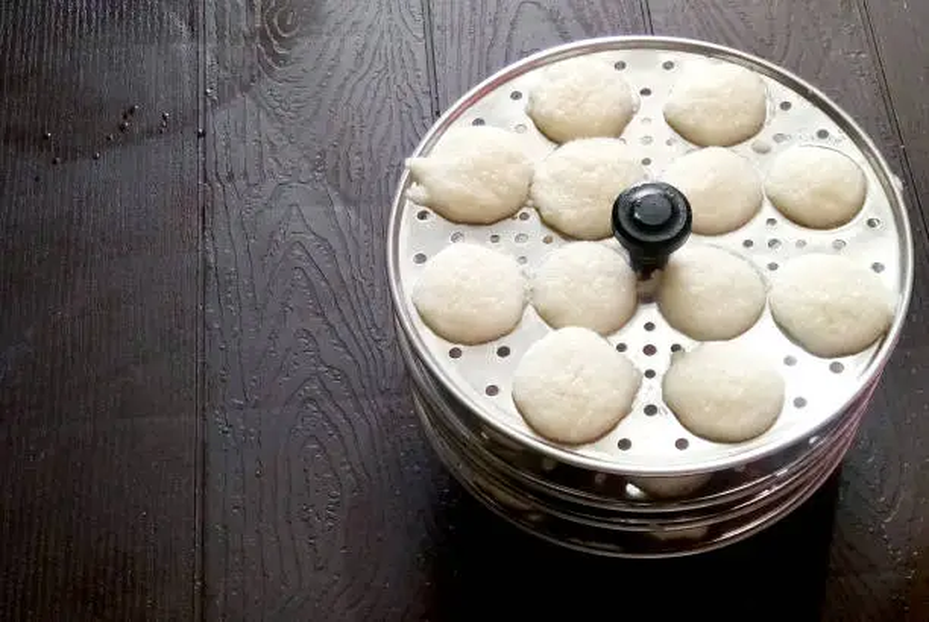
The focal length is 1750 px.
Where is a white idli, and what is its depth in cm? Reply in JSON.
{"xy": [574, 386], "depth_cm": 80.8}
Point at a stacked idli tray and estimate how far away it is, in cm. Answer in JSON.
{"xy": [647, 292], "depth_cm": 83.9}
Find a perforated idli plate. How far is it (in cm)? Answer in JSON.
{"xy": [648, 325], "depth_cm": 83.3}
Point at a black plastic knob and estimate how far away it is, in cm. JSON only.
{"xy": [651, 225], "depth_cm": 79.8}
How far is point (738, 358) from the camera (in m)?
0.814
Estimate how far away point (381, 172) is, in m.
1.068
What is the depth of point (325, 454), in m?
0.964
